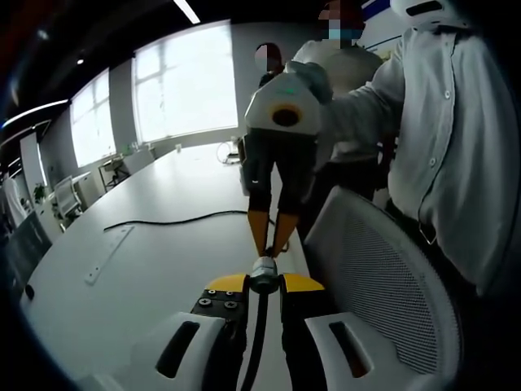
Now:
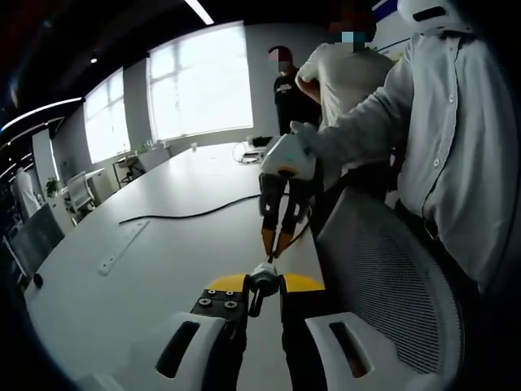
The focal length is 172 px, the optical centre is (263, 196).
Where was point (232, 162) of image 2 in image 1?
[216, 163]
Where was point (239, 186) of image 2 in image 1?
[224, 189]
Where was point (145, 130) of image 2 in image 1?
[130, 132]
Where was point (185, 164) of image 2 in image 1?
[169, 166]
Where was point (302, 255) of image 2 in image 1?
[291, 258]
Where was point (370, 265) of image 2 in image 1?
[363, 268]
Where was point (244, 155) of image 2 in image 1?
[229, 156]
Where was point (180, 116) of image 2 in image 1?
[165, 117]
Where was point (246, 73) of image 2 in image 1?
[231, 73]
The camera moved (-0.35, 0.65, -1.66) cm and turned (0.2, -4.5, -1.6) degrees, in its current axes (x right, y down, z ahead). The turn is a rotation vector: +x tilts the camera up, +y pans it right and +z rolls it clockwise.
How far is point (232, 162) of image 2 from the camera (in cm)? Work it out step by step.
Same point in image 1: (216, 163)
Lens distortion: small
With the camera's turn undone = (216, 163) rotated by (-0.2, 4.5, 1.6) degrees = (231, 163)
Parallax in x = 231 - 232 = -1 px, too small to triangulate
Estimated depth ≈ 116.1 cm
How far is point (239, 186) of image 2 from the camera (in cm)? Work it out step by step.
Same point in image 1: (224, 189)
Lens distortion: small
With the camera's turn undone = (224, 189) rotated by (-0.2, 4.5, 1.6) degrees = (238, 189)
Parallax in y = 189 - 186 = 3 px, too small to triangulate
Estimated depth ≈ 76.6 cm
